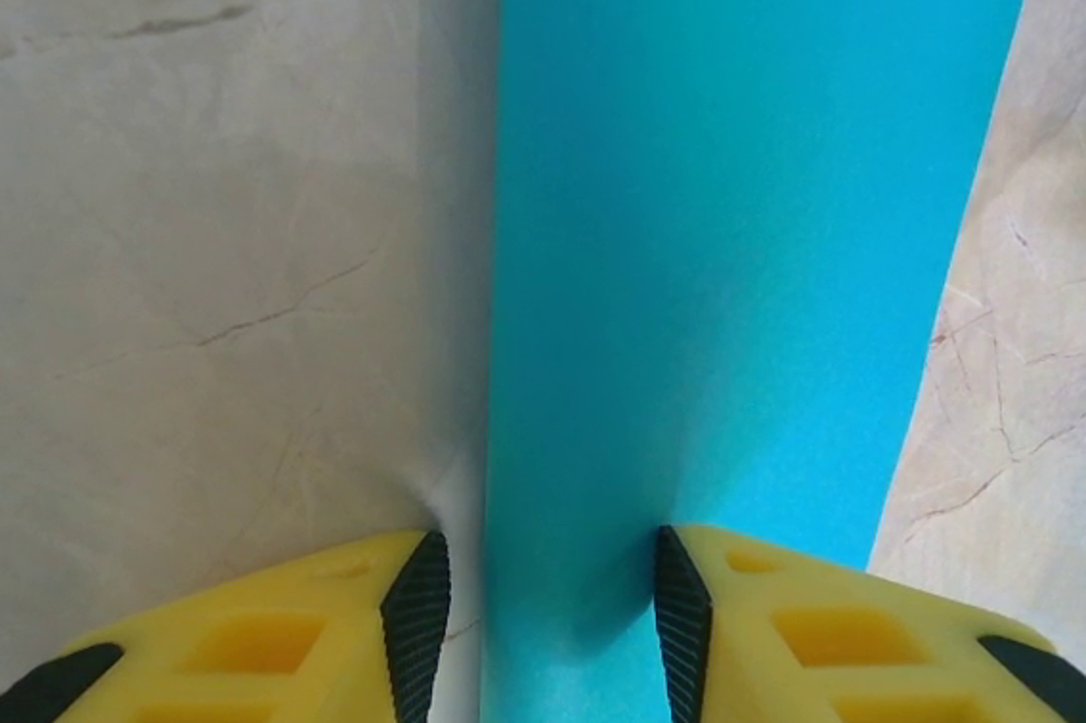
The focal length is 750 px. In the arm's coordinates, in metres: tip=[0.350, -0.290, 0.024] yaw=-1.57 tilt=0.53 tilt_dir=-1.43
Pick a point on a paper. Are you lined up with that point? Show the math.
Paper: pixel (760, 199)
Where the gripper would land: (529, 544)
Error right in the image ≈ 0.033 m
Error up in the image ≈ 0.041 m
Image right, in the arm's axes = (cos(yaw), sin(yaw)) = (cos(-1.57), sin(-1.57)) = (0.001, -1.000)
Image up, in the arm's axes = (-sin(yaw), cos(yaw)) = (1.000, 0.001)
Move = error right × image right + error up × image up = 0.033 × (0.001, -1.000) + 0.041 × (1.000, 0.001) = (0.041, -0.033) m
Target = tip + move = (0.350, -0.290) + (0.041, -0.033) = (0.391, -0.323) m
Distance to move = √(0.041² + (-0.033)²) = 0.053 m
Lined up (within 0.02 m)? 0.053 ≥ 0.02, so no
